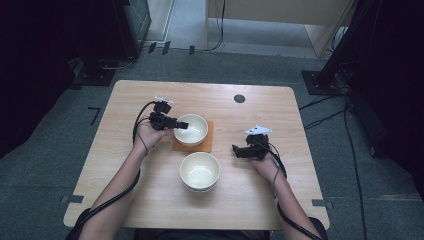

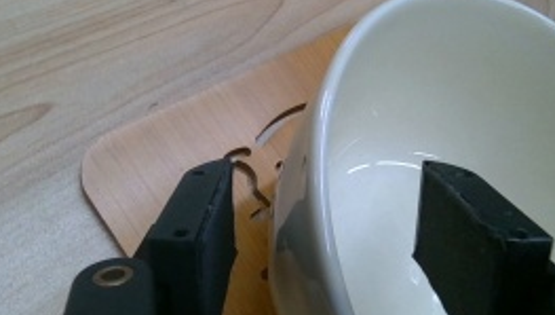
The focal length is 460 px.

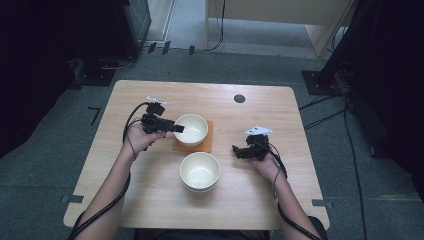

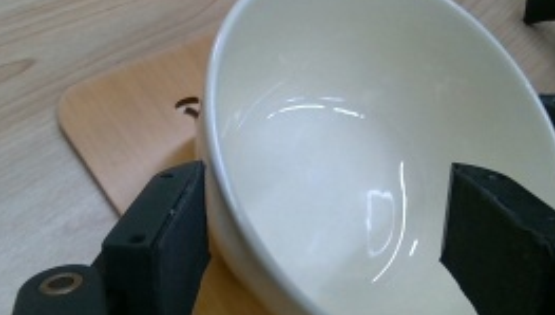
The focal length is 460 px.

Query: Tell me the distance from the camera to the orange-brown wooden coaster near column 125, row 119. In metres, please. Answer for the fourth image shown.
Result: 0.165 meters
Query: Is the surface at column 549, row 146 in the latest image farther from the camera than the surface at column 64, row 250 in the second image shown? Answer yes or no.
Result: Yes
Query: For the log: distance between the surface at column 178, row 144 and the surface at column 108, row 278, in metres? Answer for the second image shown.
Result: 0.073 meters
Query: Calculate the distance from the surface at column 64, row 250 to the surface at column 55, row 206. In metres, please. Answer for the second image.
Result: 0.012 meters
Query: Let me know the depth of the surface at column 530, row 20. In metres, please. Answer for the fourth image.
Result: 0.308 meters
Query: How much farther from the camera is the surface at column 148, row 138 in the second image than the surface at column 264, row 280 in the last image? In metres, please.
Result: 0.033 meters
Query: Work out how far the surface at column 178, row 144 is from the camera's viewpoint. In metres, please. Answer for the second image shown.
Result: 0.138 meters
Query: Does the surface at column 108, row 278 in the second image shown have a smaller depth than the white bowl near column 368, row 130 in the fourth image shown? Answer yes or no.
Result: Yes
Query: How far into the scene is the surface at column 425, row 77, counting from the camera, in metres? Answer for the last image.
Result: 0.173 meters
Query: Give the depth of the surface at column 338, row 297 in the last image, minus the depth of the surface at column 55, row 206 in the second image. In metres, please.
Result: 0.039 meters
